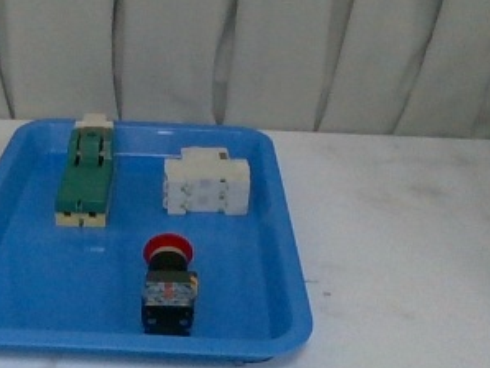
**Is the white component small enough across to fit a 0.17 m opening? Yes or no?**
yes

**Quick check: width of the green-topped block?**
0.045 m

**Tell me which of the white table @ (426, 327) and the white component is more distant from the lens.**
Farther: the white component

**Please tell me the depth of the button as seen from the camera.**
Estimated at 0.465 m.

